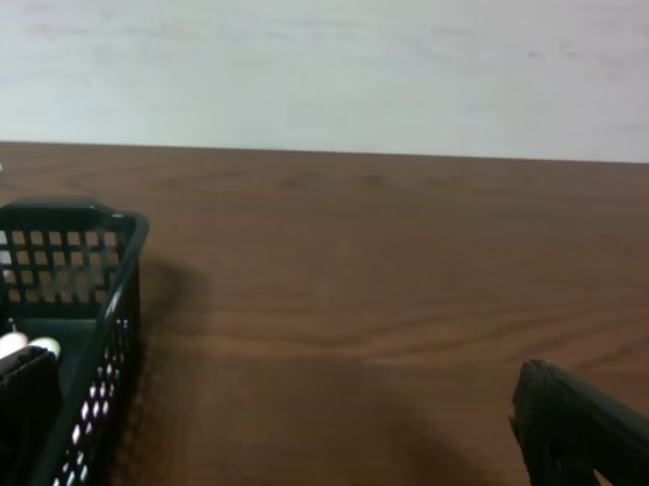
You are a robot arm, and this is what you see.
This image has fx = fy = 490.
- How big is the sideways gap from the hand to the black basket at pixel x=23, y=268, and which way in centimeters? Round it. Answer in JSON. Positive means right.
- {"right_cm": -18}
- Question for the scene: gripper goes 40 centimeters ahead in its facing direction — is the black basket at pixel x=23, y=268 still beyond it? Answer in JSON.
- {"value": false}
